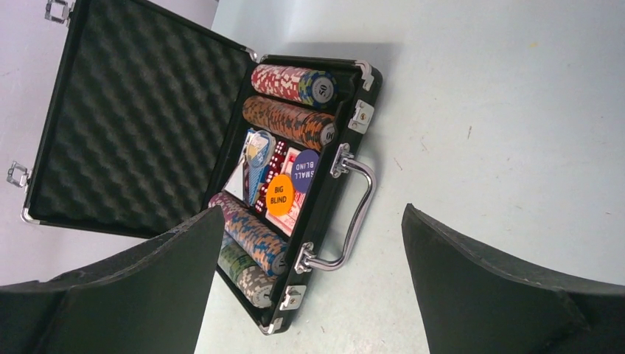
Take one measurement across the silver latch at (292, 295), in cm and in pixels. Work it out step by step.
Physical span ≈ 2.5 cm
Opposite edges: (288, 309), (296, 286)
Span in pixels = sqrt((296 - 288)^2 + (309 - 286)^2) = 24 px
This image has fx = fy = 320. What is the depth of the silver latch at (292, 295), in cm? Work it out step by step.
Distance = focal length * physical span / span in pixels = 320 * 2.5 / 24 = 33.3 cm
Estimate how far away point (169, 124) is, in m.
0.429
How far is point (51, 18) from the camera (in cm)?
35.1
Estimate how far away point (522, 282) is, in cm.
6.5
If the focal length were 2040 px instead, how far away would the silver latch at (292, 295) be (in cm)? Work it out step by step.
Distance = focal length * physical span / span in pixels = 2040 * 2.5 / 24 = 212.5 cm
